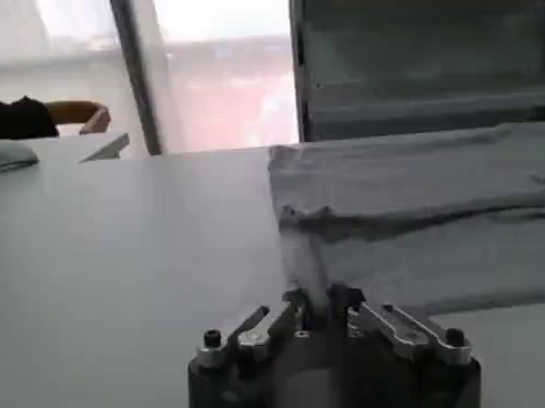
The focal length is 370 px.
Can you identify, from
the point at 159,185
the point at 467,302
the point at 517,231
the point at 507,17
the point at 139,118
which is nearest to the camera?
the point at 467,302

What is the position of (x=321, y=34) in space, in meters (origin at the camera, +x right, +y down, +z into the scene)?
(0.175, -0.600, 1.293)

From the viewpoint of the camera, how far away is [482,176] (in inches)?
13.90

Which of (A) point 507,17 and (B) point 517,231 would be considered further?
(A) point 507,17

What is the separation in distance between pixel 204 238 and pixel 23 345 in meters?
0.138

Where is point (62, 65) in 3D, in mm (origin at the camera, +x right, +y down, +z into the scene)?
(-905, -598, 1655)

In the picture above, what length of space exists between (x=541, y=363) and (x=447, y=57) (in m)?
1.394

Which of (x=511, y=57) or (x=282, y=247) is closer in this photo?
(x=282, y=247)

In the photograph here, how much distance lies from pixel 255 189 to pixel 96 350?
0.230 meters

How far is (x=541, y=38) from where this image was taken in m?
1.253

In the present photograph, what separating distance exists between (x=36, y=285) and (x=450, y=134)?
0.498 metres

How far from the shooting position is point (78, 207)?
0.411 m

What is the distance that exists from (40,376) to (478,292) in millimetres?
246

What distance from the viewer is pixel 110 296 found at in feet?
0.843

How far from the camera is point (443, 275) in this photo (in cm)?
21.9

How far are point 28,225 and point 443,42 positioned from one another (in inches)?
54.54

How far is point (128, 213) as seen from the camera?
1.257ft

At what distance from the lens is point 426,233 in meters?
0.265

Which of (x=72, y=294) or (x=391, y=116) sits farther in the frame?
(x=391, y=116)

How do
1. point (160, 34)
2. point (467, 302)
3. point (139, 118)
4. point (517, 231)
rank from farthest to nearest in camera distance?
point (139, 118), point (160, 34), point (517, 231), point (467, 302)

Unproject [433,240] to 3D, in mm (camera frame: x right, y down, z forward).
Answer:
(116, 26, 256)

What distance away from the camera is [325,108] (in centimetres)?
106.5

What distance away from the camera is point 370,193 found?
345 mm
